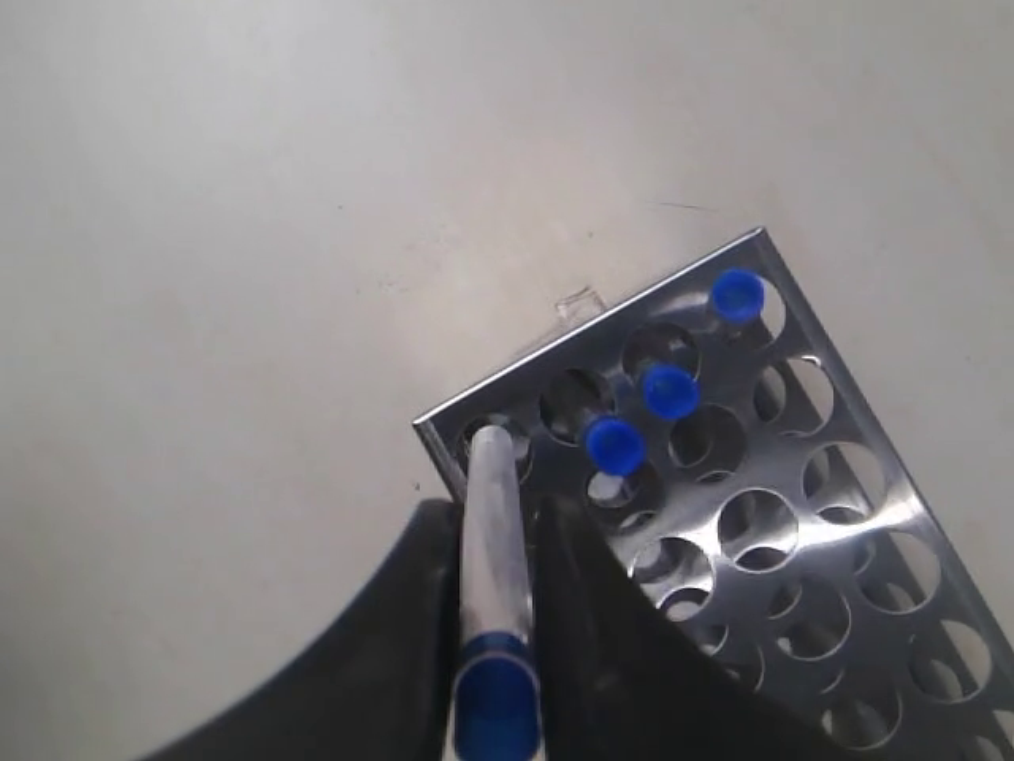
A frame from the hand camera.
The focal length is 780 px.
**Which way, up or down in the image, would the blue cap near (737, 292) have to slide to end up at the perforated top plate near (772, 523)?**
down

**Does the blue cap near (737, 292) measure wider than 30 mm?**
no

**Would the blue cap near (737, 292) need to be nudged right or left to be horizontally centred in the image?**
left

